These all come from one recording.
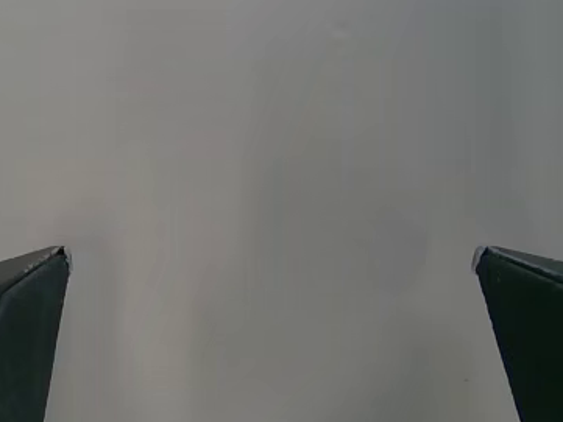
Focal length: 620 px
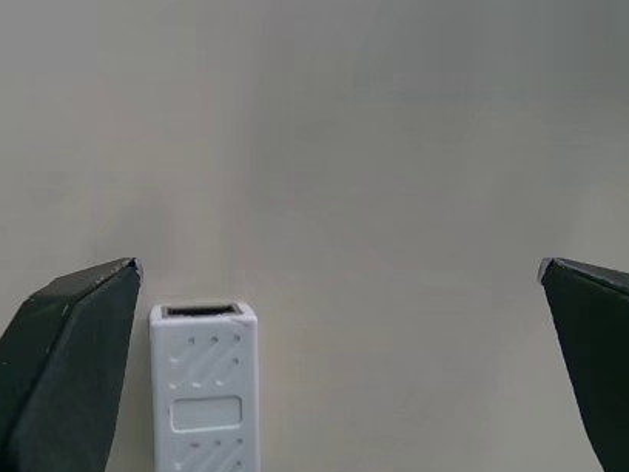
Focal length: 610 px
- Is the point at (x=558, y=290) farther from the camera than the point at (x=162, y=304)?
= no
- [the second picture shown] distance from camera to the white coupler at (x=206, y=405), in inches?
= 4.6
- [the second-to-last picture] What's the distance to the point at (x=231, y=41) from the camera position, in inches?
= 4.7
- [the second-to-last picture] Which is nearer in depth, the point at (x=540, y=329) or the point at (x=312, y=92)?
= point at (x=540, y=329)
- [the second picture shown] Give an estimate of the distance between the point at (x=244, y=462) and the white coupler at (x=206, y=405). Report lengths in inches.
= 0.5
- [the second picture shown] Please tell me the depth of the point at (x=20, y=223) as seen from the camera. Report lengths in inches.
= 4.5
